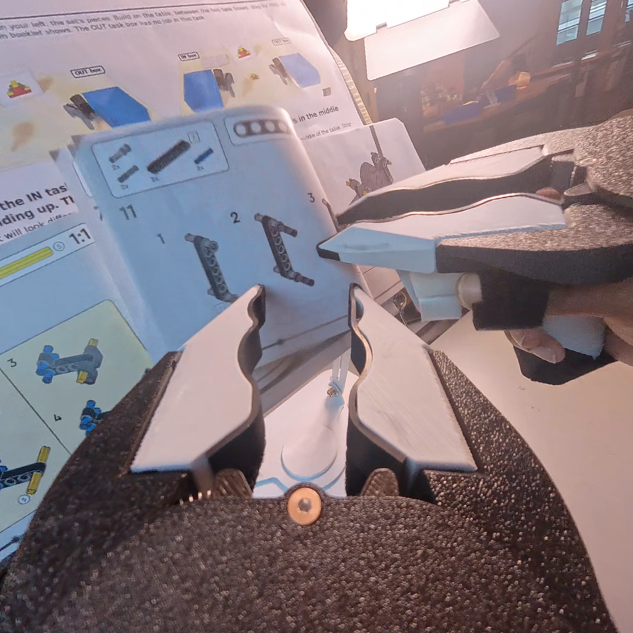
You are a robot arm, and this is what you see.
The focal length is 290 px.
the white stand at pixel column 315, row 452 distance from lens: 0.307 metres.
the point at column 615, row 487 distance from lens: 0.231 metres.
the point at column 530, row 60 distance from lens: 2.308 metres.
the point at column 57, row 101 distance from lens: 0.156 metres.
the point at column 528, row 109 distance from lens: 2.170 metres.
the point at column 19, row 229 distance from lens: 0.142 metres.
